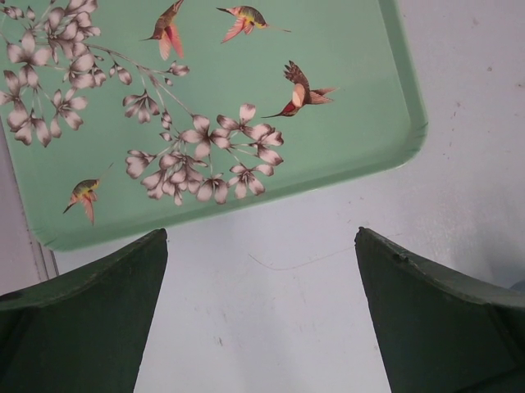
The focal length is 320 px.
Identify whether the tray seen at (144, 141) is left or right of the gripper in the image. left
What forward advance puts the fingertips level with the tray, in centimeters? 19.8 centimetres
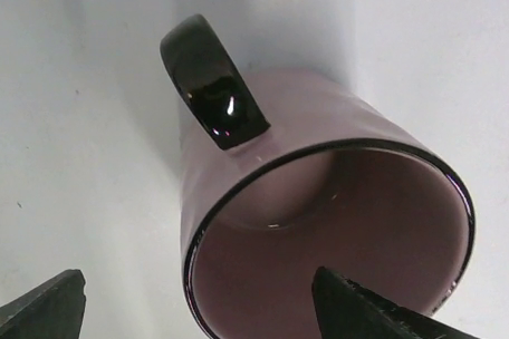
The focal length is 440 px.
Identify whether the mauve mug is left or right of the gripper in the image. right
What forward advance puts the fingertips level with the mauve mug, in centimeters? 6.5 centimetres
